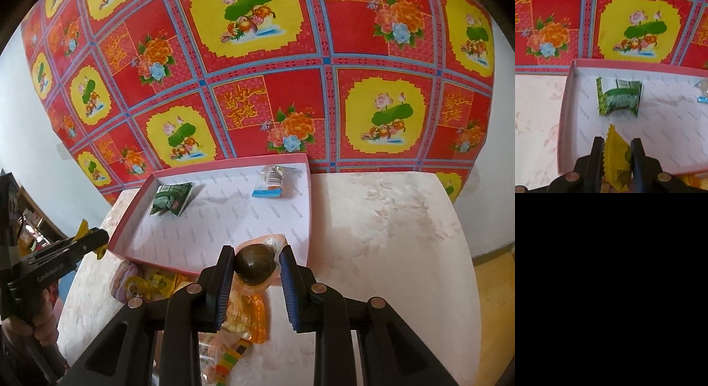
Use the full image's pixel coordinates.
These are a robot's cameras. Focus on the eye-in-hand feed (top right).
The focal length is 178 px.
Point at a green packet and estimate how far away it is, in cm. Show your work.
Position in the image: (620, 96)
Opposite edges: (597, 96), (640, 100)
Span in pixels = √((640 - 597)² + (100 - 96)²) = 43 px
Actual span ≈ 5.6 cm
Depth = focal length · actual span / span in pixels = 178 · 5.6 / 43 = 23.2 cm
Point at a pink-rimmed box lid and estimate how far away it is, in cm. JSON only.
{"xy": [565, 108], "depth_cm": 20.8}
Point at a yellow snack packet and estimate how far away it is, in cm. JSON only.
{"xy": [615, 160], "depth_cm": 9.4}
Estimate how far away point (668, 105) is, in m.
0.264
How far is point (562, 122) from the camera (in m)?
0.190
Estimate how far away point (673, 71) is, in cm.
29.1
